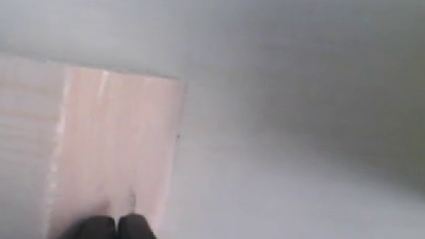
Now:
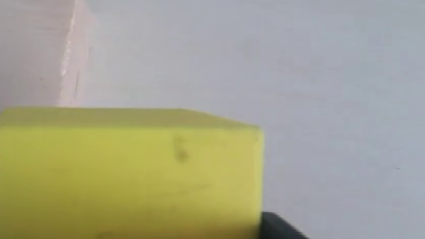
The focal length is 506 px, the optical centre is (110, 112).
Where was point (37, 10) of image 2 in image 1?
[2, 105]
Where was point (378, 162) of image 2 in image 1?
out of view
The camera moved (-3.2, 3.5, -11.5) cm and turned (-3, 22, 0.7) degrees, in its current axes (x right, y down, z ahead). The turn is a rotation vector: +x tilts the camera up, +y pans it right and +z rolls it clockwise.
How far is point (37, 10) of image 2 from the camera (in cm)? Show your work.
Match in image 1: (2, 105)
Lens distortion: small
Corrected for the turn = (2, 105) rotated by (3, -22, -0.7) degrees = (-233, 77)
Parallax in x = -233 - 37 = -270 px
Pixels from centre = -233 - 110 = -343 px
Depth = (focal length · move right - pixels from centre · move ahead) / parallax = (506 · (-3.2) - (-343) · (-11.5)) / (-270) = (-1619.2 - 3944.5) / (-270) = -5563.7 / (-270) = 20.6 cm
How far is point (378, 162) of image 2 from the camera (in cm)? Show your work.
Match in image 1: out of view, so can't triangulate
Depth by eye ≈ 28.1 cm
